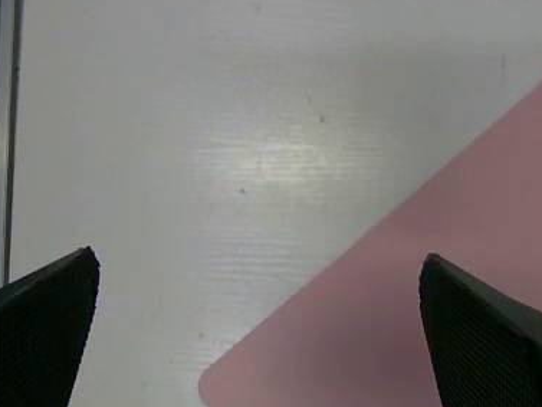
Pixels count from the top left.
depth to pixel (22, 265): 363 mm
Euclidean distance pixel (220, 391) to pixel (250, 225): 103 mm
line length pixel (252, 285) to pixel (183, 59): 147 mm
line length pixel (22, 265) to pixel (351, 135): 225 mm
